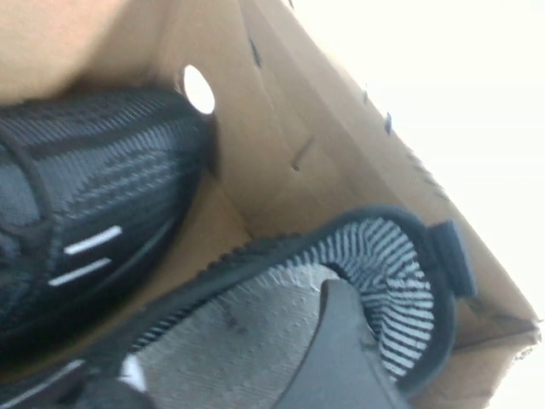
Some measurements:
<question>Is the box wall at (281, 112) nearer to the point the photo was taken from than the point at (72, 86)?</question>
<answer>yes</answer>
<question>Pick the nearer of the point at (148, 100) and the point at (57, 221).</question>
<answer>the point at (57, 221)</answer>
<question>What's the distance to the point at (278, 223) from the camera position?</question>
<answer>255 millimetres</answer>
